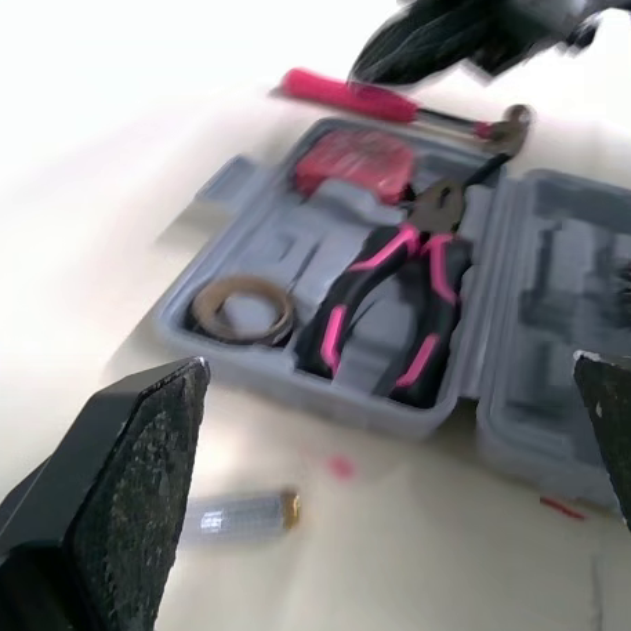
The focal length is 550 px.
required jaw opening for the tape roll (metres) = 0.040
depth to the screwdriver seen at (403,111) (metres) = 0.369
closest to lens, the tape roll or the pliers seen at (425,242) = tape roll
